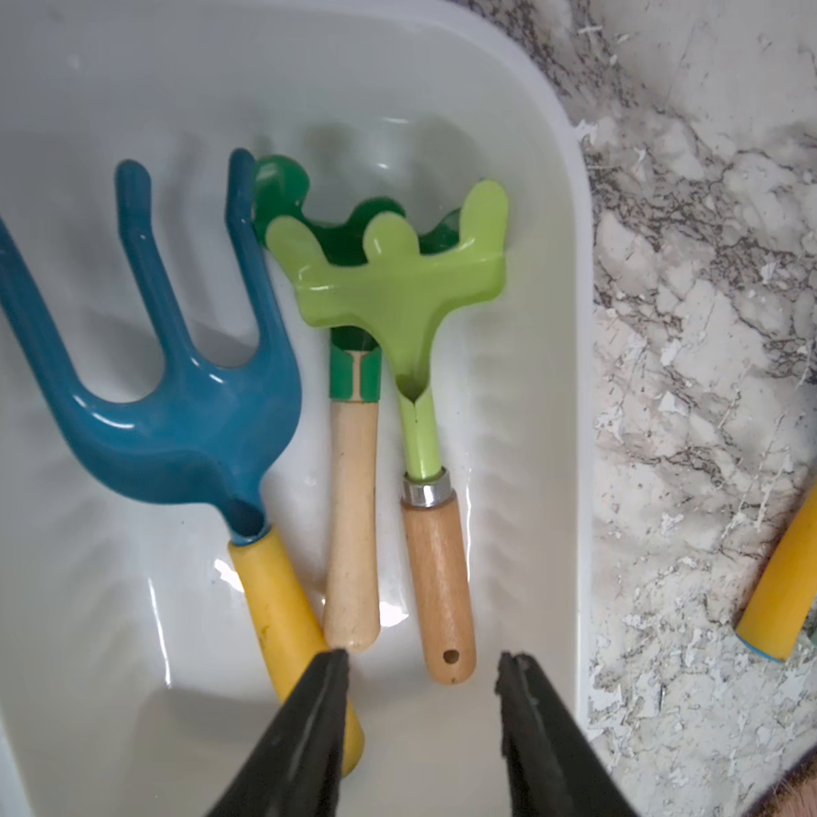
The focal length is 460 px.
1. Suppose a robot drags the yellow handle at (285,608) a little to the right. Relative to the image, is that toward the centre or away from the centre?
toward the centre
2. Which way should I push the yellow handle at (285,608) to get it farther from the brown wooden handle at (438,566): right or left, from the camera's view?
left
